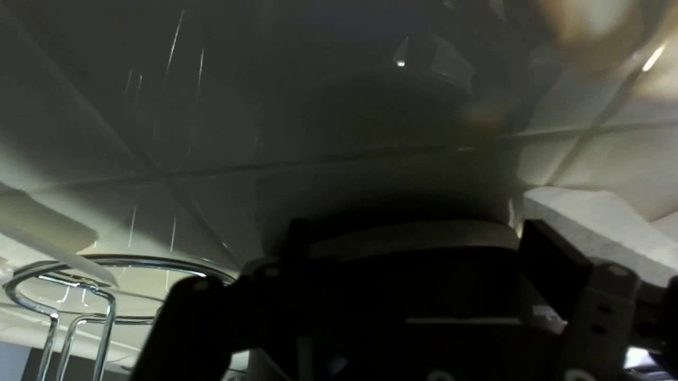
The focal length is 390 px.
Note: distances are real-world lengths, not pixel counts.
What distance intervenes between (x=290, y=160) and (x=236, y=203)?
0.038 metres

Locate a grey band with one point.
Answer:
(418, 237)

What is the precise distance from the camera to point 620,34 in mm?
102

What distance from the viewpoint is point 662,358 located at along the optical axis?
0.113 m

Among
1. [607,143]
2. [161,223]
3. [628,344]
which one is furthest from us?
[161,223]

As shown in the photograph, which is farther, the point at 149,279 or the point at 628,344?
the point at 149,279

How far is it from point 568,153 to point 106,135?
0.533 ft

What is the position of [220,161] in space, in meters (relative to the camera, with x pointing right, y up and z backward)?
(-0.042, 0.011, -0.135)

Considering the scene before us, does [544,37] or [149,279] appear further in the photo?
[149,279]

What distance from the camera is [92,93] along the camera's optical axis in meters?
0.104

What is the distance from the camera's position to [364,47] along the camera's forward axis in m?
0.098

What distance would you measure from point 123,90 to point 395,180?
0.323 feet

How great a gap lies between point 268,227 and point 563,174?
13.2 centimetres

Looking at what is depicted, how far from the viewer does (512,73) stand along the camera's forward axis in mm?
110

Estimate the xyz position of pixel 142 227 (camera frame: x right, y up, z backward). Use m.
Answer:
(-0.089, -0.016, -0.174)

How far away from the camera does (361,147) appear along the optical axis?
0.135 m

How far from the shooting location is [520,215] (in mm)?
196

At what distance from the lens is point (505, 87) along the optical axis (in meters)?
0.115
